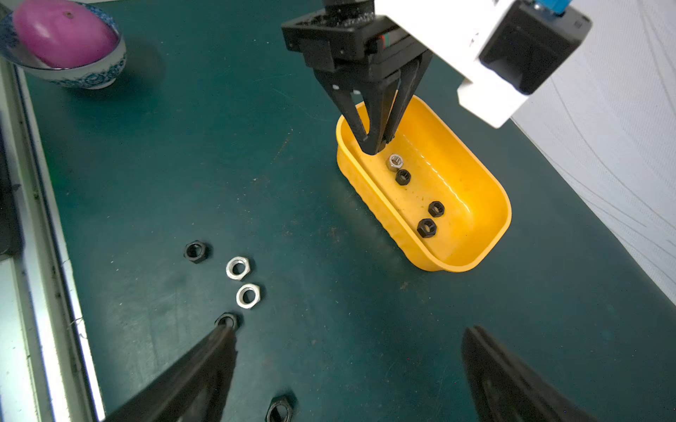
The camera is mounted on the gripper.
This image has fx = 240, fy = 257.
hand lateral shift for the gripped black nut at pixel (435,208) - 14.2 centimeters to the right
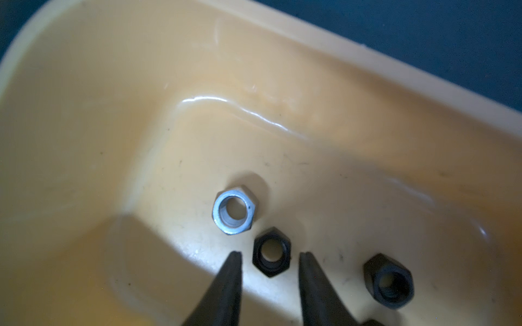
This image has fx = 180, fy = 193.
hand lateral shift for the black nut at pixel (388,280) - 6.8 centimeters to the right
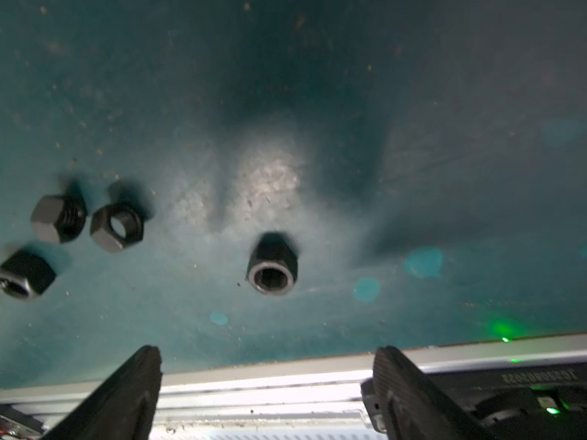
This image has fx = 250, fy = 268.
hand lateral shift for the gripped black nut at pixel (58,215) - 8.0 centimeters to the left
